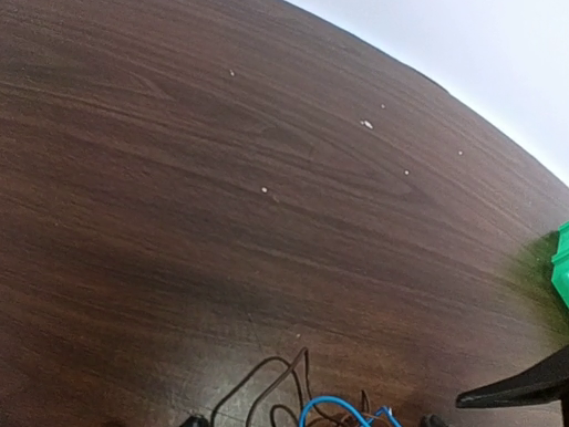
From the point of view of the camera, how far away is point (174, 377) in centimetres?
15.0

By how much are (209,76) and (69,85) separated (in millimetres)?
103

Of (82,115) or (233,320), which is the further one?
(82,115)

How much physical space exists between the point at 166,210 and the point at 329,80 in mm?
214

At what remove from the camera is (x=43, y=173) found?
0.560 feet

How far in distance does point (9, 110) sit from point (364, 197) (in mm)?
247

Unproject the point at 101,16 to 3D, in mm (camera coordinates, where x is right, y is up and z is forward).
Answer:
(-150, 162, 251)

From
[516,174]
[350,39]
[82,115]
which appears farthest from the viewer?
[516,174]

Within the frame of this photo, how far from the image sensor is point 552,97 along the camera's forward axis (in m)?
0.47

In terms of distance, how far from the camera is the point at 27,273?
0.468 ft

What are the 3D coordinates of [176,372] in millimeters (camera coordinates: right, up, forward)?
(-49, -70, 152)

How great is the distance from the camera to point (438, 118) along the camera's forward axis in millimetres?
404

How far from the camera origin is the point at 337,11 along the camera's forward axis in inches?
16.86

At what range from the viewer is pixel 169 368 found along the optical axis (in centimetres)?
15.2

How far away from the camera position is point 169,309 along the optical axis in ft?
0.55

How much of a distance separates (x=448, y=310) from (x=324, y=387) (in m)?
0.12

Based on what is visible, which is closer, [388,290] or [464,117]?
[388,290]

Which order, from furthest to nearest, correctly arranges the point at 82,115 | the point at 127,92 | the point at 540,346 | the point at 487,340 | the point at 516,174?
the point at 516,174
the point at 540,346
the point at 487,340
the point at 127,92
the point at 82,115

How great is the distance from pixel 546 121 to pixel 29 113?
67.7 cm

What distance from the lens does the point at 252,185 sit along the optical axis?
22.8 cm

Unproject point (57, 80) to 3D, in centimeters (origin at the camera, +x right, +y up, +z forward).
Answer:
(-14.8, 8.9, 20.3)

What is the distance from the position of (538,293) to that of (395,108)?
248 millimetres

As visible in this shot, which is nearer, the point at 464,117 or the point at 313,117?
the point at 313,117
